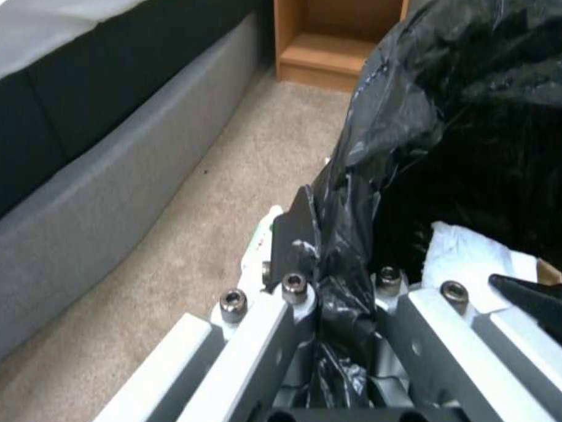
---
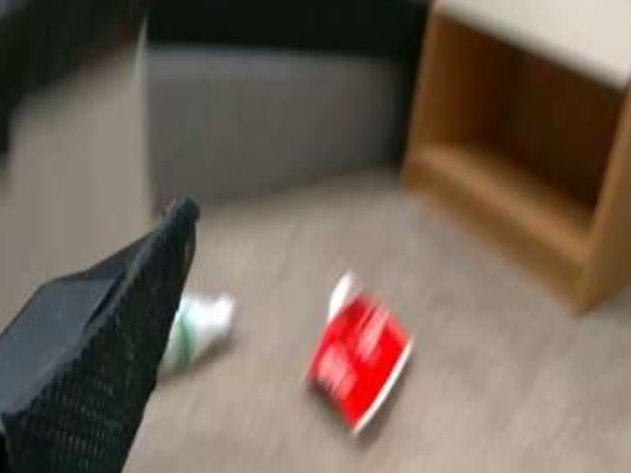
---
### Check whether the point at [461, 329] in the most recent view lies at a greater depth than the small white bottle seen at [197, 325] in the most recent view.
yes

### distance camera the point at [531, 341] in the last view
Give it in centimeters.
around 69.5 centimeters

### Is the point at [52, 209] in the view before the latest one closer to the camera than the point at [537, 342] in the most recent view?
yes

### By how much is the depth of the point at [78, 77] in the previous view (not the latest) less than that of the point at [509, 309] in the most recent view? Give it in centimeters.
30.9 centimeters

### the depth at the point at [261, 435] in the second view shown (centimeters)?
around 50.7 centimeters

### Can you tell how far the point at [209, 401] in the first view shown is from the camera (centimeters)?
around 6.6 centimeters

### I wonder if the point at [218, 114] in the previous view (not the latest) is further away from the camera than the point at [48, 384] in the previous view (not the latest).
yes

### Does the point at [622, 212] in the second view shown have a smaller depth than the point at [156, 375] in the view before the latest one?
no

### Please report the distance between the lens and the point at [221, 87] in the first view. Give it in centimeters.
around 79.4 centimeters

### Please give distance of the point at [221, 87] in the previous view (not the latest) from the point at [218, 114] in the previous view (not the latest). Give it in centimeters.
around 5.4 centimeters

